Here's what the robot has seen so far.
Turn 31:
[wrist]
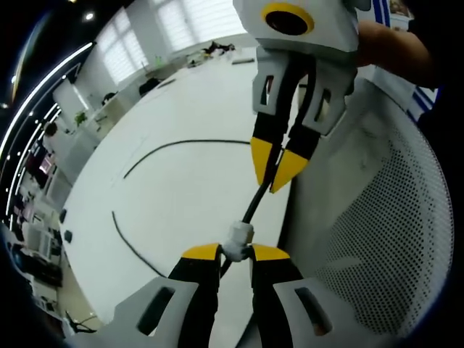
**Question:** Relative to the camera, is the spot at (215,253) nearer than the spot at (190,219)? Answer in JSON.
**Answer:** {"answer": true}

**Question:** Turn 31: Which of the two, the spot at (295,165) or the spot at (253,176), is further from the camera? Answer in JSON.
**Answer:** {"answer": "spot at (253,176)"}

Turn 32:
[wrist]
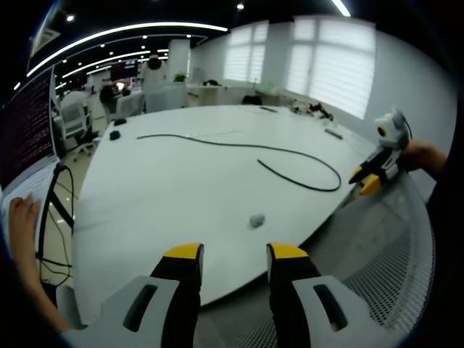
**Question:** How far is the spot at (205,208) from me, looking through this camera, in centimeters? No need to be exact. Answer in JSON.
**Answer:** {"answer_cm": 34}

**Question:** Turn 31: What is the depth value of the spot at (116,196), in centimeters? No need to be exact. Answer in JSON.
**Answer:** {"answer_cm": 40}

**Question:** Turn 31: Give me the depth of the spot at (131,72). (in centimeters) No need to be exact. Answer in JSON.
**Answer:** {"answer_cm": 226}

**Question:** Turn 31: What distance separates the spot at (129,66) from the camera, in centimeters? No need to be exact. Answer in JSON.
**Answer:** {"answer_cm": 210}

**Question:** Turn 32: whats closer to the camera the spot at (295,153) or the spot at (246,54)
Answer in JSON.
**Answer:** {"answer": "spot at (295,153)"}

